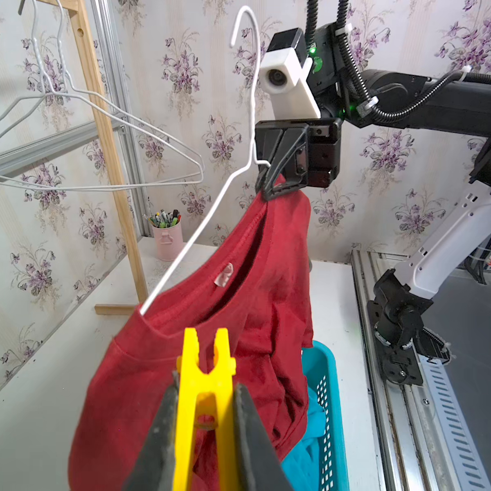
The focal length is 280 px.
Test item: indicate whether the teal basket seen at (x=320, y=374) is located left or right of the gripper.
right
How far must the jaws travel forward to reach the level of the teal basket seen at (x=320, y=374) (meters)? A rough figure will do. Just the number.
0.26
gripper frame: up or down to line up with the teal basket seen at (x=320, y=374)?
down
